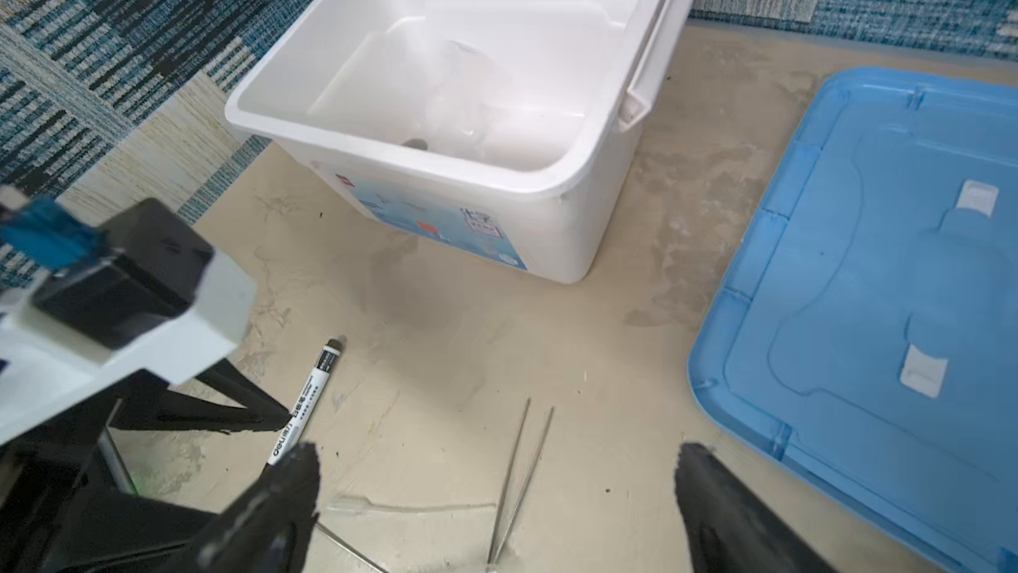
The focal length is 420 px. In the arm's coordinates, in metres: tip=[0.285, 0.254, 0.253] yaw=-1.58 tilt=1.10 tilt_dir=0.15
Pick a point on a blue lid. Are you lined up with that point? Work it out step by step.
Blue lid: pixel (891, 355)
Spot straight below the gripper: (593, 519)
Gap right in the picture ~ 0.206 m
Gap up in the picture ~ 0.082 m
Picture right, in the arm's axes = (cos(yaw), sin(yaw)) = (cos(-1.58), sin(-1.58)) = (-0.009, -1.000)
Picture up, in the arm's axes = (-sin(yaw), cos(yaw)) = (1.000, -0.009)
Move = gap right * picture right + gap up * picture up = 0.206 * (-0.009, -1.000) + 0.082 * (1.000, -0.009) = (0.080, -0.207) m
Target = tip + move = (0.285, 0.254) + (0.080, -0.207) = (0.365, 0.047) m
Distance to move = sqrt(0.080**2 + (-0.207)**2) = 0.222 m
Lined up (within 0.02 m)? 0.222 >= 0.02, so no
